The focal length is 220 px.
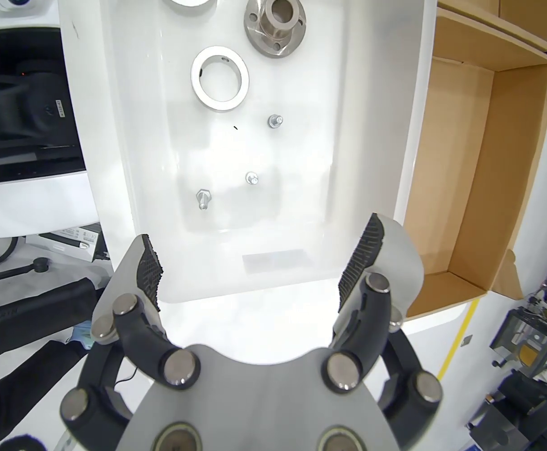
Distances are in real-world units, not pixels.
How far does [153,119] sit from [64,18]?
10.0cm

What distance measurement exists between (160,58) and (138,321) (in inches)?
8.29

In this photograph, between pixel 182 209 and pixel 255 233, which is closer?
pixel 182 209

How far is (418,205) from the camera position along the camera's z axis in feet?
1.000

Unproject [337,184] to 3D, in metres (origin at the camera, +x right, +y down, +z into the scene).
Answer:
(0.073, -0.049, 0.260)

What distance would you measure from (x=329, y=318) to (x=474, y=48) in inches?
14.94

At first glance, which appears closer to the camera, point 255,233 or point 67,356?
point 255,233

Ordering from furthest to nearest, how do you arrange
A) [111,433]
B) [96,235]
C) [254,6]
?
[96,235], [254,6], [111,433]

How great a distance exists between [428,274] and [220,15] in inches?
17.48

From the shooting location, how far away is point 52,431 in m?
1.109

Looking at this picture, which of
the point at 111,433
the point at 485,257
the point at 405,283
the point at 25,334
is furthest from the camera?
the point at 25,334

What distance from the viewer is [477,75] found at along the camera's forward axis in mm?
263

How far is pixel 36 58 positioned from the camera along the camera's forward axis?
40.4 cm

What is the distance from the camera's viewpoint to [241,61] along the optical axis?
0.181 meters

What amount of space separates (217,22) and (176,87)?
2.63 inches

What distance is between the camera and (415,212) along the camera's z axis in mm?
309

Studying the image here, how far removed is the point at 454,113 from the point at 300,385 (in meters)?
0.366

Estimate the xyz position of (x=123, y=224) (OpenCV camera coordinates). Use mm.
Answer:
(-153, -1, 208)

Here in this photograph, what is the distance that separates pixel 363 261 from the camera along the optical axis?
97 millimetres

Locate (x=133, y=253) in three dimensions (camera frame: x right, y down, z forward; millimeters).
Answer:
(-67, 14, 99)

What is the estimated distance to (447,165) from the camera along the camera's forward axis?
29.7 cm

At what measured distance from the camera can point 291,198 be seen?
25.1cm

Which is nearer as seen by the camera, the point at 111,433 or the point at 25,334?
the point at 111,433
